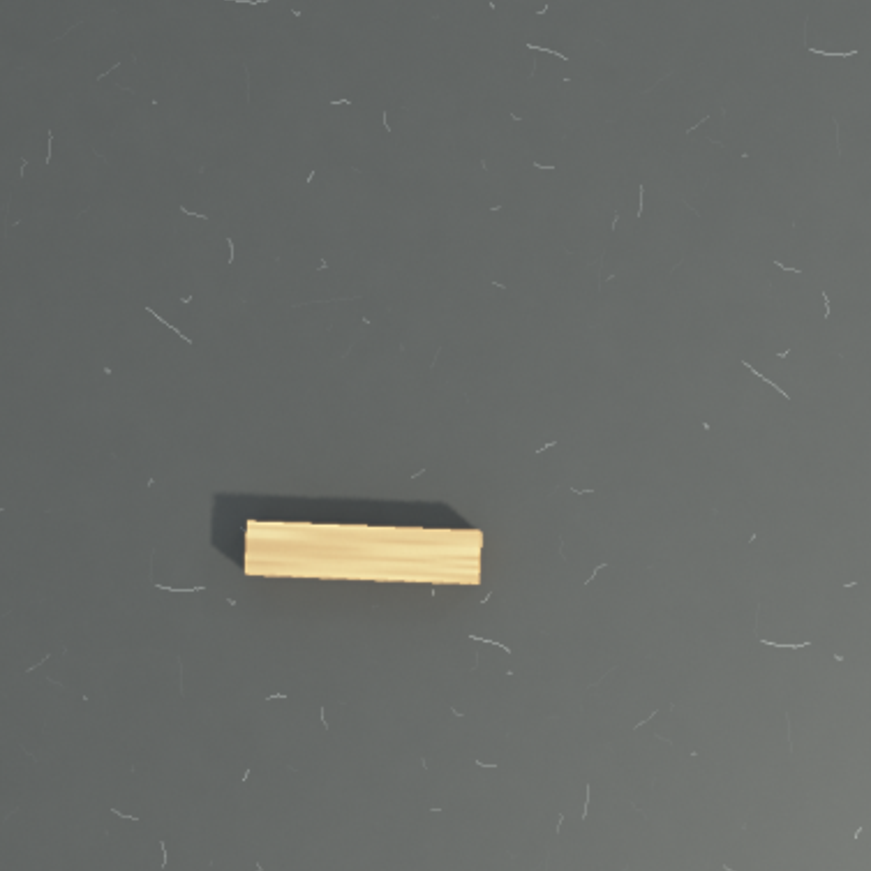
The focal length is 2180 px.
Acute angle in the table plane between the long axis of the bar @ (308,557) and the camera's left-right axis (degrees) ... 3
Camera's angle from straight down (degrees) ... 7
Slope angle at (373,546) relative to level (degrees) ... 0
